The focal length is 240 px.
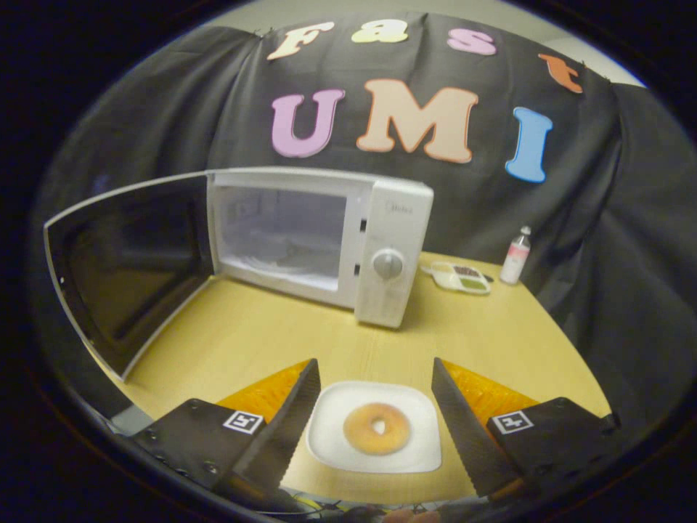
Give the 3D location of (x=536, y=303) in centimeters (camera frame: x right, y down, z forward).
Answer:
(48.8, 12.4, 45.1)

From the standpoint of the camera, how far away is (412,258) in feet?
1.02

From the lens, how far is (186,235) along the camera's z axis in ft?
1.22

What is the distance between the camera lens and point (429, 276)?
57.3 cm

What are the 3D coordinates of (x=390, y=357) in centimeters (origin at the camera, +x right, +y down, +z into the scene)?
(5.9, 16.0, 31.0)

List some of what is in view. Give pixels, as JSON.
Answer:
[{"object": "white plate", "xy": [414, 450]}]

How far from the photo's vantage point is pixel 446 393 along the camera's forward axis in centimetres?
10.3

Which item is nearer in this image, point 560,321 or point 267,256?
point 267,256

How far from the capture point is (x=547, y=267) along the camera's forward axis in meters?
0.64

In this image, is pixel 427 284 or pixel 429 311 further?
pixel 427 284

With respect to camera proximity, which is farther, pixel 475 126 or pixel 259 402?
pixel 475 126

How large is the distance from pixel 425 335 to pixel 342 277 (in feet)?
0.60

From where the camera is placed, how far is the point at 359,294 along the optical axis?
1.172ft

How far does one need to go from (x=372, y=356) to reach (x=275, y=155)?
81.4cm

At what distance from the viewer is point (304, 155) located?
733mm

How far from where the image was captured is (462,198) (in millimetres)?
647

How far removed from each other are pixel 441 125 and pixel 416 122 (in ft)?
0.26

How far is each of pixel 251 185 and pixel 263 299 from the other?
241 mm
